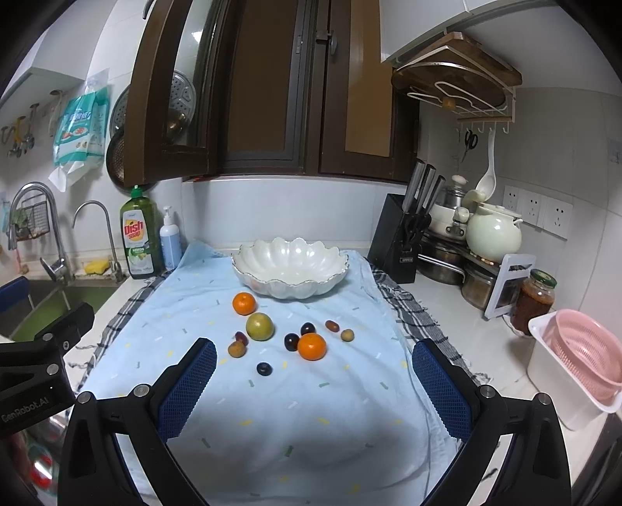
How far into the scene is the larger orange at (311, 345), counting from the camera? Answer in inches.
approx. 13.8 in

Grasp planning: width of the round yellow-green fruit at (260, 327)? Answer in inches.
approx. 1.9 in

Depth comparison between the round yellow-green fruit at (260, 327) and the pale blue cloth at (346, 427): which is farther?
the round yellow-green fruit

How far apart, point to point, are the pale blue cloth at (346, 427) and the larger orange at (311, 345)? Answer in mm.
approx. 140 mm

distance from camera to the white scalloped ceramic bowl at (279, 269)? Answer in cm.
approx. 64.9 cm

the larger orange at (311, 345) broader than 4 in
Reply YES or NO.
NO

